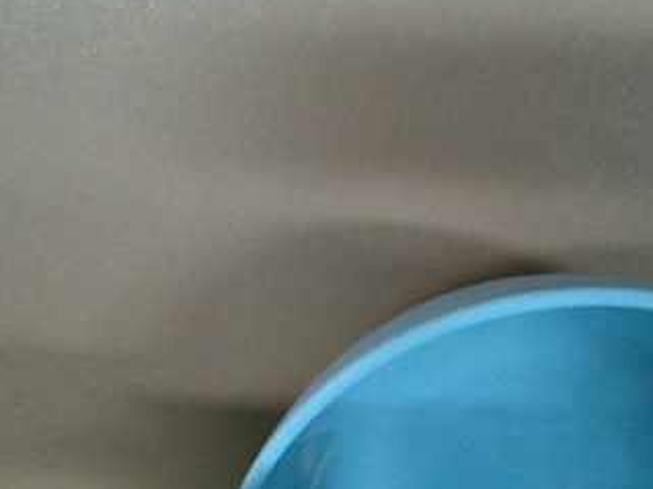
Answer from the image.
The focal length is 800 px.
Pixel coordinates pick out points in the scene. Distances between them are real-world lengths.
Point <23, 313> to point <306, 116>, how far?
The distance is about 8.5 cm.

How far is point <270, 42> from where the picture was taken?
Approximately 17.5 cm.

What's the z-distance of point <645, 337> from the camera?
Depth: 17.8 cm.

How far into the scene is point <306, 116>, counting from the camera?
17.9 cm from the camera.

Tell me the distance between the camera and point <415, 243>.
It's 18.6 cm away.

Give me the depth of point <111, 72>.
Somewhere near 17.9 cm.

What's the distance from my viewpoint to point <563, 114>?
Approximately 17.6 cm.

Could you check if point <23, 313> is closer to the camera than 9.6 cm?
no

